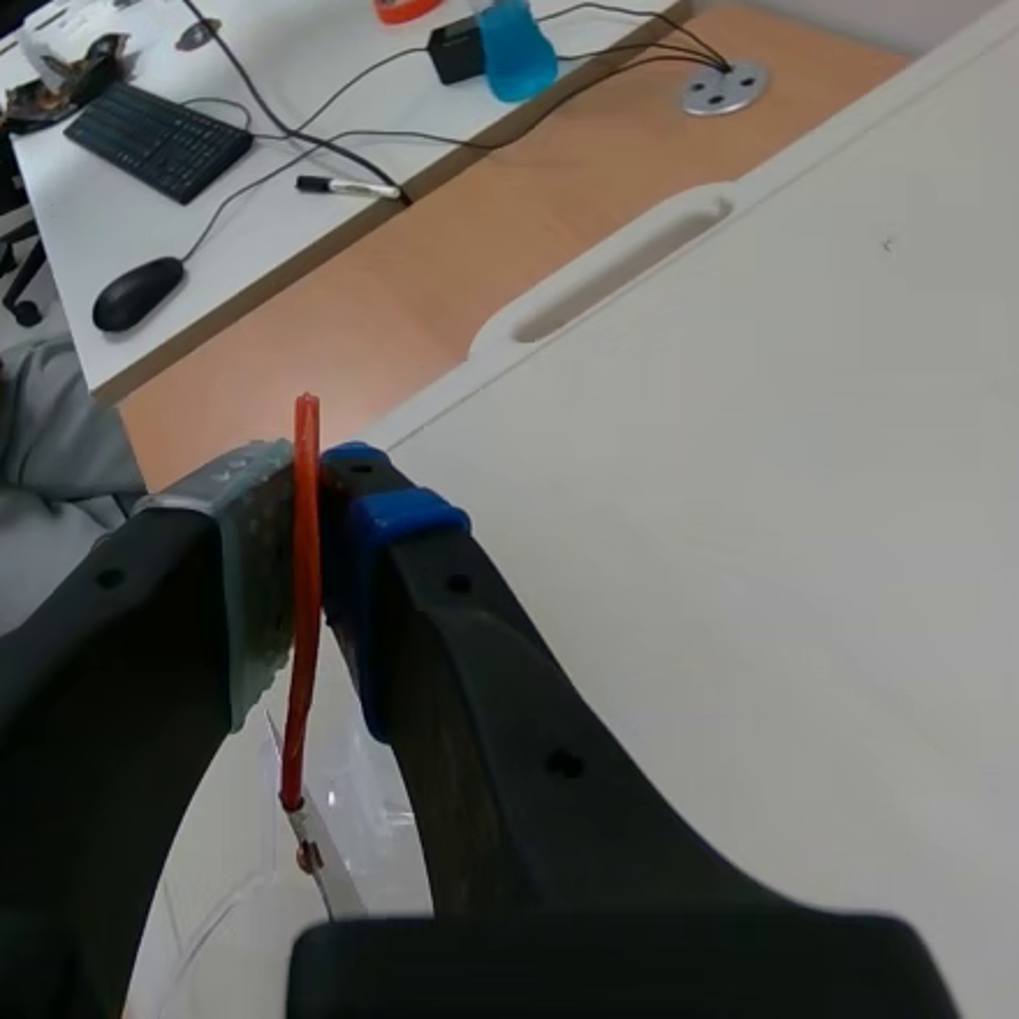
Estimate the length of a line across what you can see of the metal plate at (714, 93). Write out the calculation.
Actual span ≈ 6.8 cm
Edges: (682, 97), (766, 80)
Span in pixels = √((766 − 682)² + (97 − 80)²) = 86 px
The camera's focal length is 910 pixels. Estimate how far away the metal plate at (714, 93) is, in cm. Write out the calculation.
Distance from the camera = focal length × actual span / span in pixels = 910 × 6.8 / 86 = 72.0 cm
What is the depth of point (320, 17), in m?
1.176
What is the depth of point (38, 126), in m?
1.348
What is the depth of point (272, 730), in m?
0.302
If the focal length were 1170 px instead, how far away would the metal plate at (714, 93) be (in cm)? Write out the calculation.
Distance from the camera = focal length × actual span / span in pixels = 1170 × 6.8 / 86 = 92.5 cm
